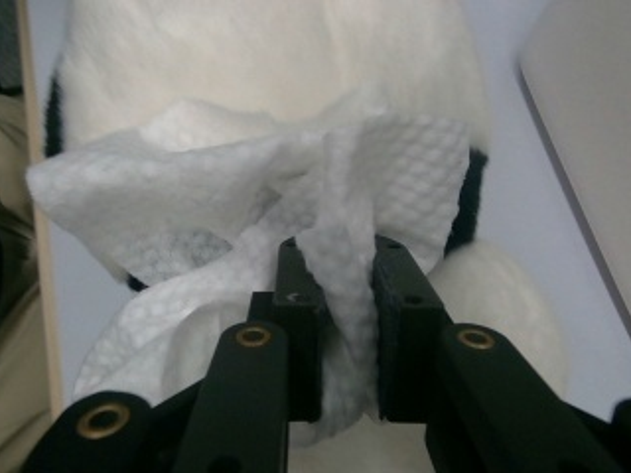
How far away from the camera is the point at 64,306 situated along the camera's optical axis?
0.679ft

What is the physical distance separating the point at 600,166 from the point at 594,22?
7.3cm

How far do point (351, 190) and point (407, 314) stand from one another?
30 millimetres

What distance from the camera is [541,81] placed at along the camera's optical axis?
0.27 m

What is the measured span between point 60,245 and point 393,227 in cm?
18.5

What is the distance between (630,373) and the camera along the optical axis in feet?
0.74

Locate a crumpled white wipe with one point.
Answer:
(273, 198)

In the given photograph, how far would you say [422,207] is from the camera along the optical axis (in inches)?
4.74

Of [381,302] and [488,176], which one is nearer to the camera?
[381,302]

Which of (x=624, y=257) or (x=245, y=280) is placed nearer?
(x=245, y=280)

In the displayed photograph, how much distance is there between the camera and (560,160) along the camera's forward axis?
0.27 metres

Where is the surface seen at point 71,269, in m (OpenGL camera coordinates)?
(-0.126, -0.017, -0.214)

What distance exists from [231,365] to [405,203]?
7.3 cm

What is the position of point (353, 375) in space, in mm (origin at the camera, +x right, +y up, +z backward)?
(7, -27, -83)

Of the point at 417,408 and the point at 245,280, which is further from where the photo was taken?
the point at 245,280

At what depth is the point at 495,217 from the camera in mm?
252

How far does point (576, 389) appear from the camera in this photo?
0.720 ft

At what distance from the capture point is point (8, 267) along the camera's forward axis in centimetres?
32.0
